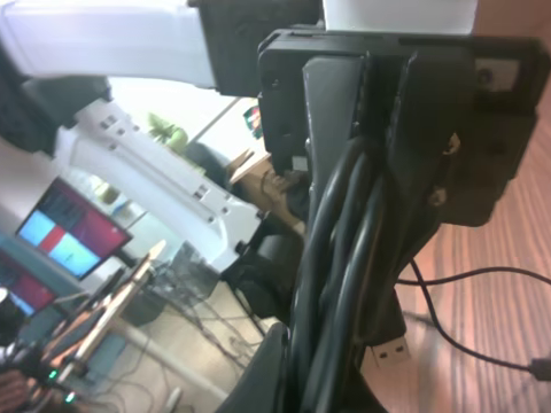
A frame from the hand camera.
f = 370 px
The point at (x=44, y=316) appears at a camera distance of 184.1 centimetres.
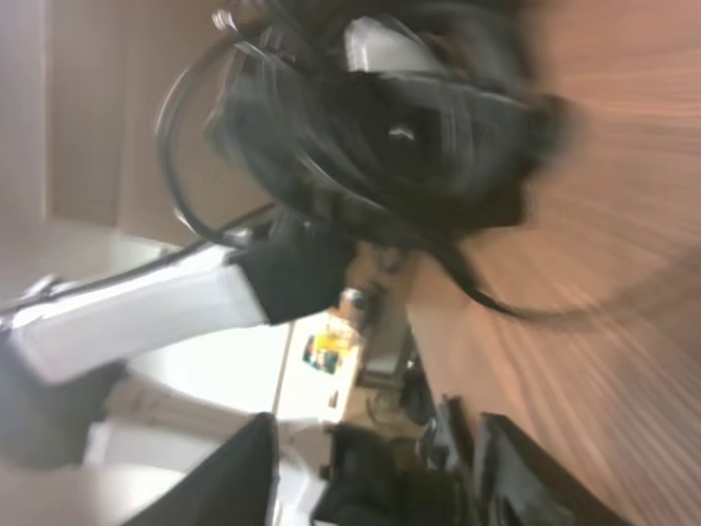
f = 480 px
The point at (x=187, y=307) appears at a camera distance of 32.1 centimetres.
